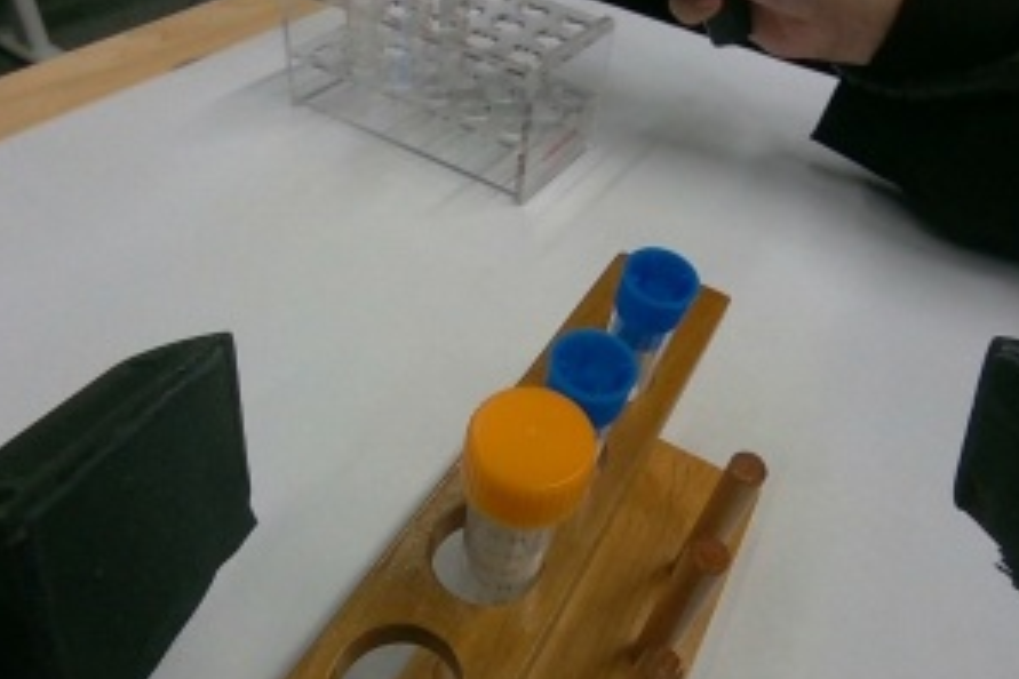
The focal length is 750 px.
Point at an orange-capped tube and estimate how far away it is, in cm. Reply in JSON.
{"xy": [530, 454], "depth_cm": 11.6}
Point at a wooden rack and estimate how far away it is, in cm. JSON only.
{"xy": [608, 618], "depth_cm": 21.3}
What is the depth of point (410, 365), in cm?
29.4
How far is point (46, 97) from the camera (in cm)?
43.8
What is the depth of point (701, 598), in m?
0.171
